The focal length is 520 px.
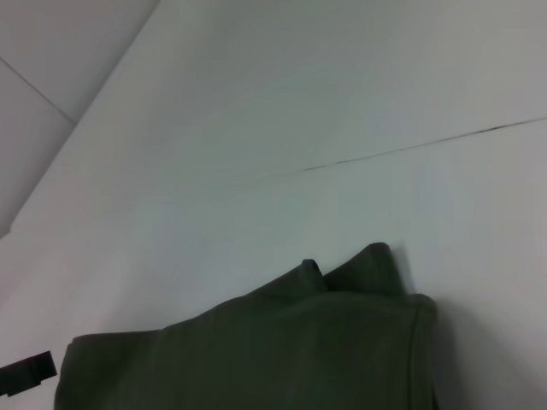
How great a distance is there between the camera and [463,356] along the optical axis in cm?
25.6

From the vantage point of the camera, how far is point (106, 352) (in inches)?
16.29

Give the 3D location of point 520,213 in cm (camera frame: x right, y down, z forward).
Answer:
(13.3, 0.3, 28.8)

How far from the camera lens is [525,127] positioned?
0.324 m

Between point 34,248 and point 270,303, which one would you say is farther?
point 34,248

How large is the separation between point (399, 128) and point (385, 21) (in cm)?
16.4

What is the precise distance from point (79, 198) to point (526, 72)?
55.1cm

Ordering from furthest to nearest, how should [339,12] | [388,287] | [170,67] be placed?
[170,67] > [339,12] > [388,287]

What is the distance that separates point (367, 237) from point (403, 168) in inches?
2.31

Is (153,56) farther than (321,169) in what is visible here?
Yes

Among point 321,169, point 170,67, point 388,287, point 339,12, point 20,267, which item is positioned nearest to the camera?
point 388,287

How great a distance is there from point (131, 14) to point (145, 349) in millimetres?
814

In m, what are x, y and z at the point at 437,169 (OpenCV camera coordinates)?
(0.105, -0.025, 0.344)

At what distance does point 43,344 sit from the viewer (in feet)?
1.676

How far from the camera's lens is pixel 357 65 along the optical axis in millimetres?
483

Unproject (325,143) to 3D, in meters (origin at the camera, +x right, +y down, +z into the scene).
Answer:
(0.040, -0.054, 0.436)

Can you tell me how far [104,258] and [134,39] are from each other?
2.055 ft

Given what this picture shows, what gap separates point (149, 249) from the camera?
498 millimetres

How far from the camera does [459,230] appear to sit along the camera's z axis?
304 mm

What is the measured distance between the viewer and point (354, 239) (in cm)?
34.8

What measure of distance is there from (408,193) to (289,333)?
4.77 inches

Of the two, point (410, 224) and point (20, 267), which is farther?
point (20, 267)

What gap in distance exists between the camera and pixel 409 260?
31.1 centimetres
